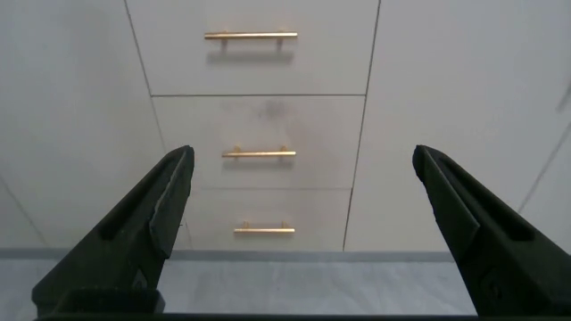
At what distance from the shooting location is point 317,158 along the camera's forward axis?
0.644 metres

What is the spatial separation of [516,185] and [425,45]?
429 millimetres

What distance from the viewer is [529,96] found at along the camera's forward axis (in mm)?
553

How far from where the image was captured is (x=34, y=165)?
67.4cm

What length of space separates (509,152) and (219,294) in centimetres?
79.7

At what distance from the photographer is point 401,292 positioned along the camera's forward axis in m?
0.790

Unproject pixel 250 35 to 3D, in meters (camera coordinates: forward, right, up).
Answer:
(0.487, -0.056, 0.209)

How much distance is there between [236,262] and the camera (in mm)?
869

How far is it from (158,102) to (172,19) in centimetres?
16.3

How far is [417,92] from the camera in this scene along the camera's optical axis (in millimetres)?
564

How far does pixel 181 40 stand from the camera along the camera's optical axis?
504 mm

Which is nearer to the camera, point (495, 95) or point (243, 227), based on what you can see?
point (495, 95)

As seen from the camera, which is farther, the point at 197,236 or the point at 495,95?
the point at 197,236

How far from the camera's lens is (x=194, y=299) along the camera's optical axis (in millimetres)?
798

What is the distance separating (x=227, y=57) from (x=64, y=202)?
600 mm

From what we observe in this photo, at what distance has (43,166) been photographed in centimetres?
67.5

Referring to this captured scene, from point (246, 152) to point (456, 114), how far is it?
1.441 ft

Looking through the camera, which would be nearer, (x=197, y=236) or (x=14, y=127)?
(x=14, y=127)

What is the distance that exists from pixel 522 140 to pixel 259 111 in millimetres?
557

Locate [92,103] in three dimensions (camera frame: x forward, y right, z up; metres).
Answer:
(0.574, -0.381, 0.110)

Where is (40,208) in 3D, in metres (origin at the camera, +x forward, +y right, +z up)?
(0.762, -0.644, -0.130)
